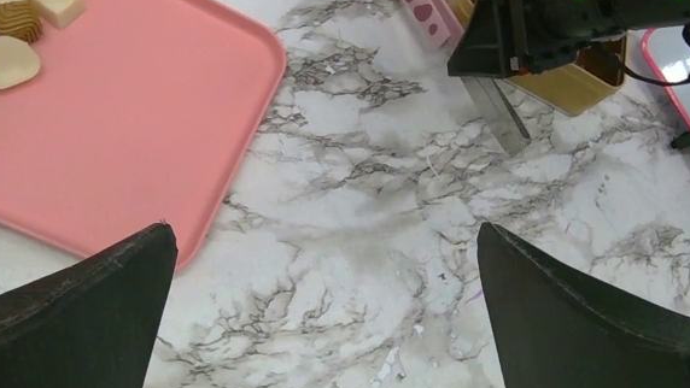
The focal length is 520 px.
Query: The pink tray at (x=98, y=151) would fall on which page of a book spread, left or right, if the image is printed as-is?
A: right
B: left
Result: B: left
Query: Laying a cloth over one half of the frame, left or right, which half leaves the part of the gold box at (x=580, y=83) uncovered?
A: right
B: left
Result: B: left
